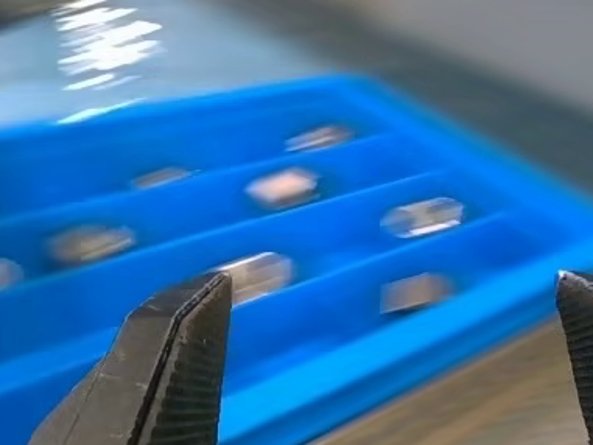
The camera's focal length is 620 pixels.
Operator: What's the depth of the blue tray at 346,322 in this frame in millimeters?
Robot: 257 millimeters.
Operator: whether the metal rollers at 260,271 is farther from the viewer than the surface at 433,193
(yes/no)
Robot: No.
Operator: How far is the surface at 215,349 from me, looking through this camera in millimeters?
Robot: 93 millimeters.
